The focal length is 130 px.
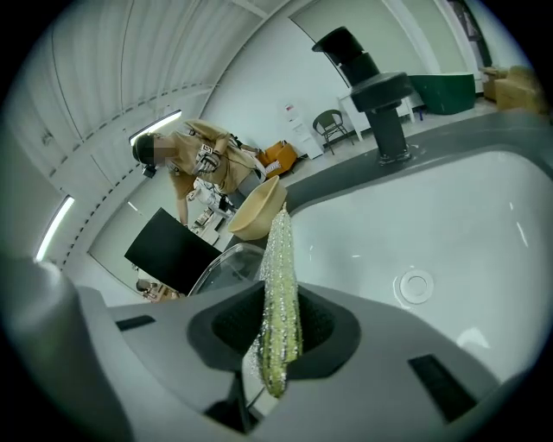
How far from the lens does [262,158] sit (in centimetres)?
321.8

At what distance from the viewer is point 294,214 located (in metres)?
0.26

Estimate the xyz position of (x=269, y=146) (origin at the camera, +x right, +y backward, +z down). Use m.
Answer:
(-0.186, -3.143, -1.854)

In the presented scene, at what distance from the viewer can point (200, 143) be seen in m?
0.74

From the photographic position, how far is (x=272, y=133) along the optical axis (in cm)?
283.4

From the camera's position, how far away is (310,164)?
2.57 meters

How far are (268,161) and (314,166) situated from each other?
130.1 centimetres

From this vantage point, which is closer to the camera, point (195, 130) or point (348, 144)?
point (195, 130)

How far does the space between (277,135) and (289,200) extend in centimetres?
320.1

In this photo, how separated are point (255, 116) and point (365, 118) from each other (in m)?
2.36

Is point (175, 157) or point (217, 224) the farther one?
point (217, 224)

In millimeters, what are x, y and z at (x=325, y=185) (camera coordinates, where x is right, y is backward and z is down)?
(98, -246, -64)

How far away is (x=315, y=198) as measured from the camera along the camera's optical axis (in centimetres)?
24.5

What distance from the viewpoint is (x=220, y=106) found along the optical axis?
2.62 meters

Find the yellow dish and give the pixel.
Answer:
(257, 211)

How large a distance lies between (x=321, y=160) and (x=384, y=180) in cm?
255.2

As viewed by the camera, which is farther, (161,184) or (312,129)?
(161,184)

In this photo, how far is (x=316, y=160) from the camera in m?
2.54
